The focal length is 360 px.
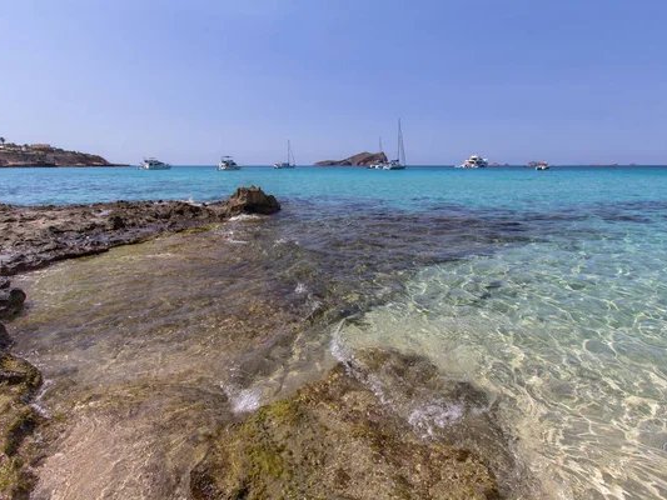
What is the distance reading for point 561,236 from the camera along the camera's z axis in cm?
1377

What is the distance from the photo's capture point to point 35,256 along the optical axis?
1072 cm

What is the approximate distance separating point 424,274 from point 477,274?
1.38 m

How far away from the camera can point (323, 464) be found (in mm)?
3398

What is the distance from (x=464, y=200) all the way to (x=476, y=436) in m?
27.3

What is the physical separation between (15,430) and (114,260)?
26.1 feet

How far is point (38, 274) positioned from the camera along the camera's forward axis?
9.50 m

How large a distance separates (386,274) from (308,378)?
5138 mm

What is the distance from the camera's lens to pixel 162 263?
34.4 feet

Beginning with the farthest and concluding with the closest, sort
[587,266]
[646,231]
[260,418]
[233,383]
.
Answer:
[646,231]
[587,266]
[233,383]
[260,418]

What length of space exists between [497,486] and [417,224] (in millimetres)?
14949

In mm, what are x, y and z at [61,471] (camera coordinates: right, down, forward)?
(-2428, 1991, 3283)

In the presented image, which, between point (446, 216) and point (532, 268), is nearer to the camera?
point (532, 268)

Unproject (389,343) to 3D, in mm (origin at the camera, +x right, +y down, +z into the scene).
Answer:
(938, 1545, 5899)

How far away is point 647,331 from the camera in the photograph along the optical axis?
240 inches

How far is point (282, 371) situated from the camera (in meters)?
5.07

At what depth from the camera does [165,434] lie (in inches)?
148

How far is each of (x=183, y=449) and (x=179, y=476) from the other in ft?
1.17

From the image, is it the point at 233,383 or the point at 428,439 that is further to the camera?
the point at 233,383

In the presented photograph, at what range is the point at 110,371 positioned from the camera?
4974 mm

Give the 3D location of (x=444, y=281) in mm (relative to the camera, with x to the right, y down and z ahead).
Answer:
(2793, 800, 8871)

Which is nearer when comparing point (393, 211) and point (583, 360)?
point (583, 360)

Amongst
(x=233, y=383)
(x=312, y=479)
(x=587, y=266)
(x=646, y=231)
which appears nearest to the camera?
(x=312, y=479)
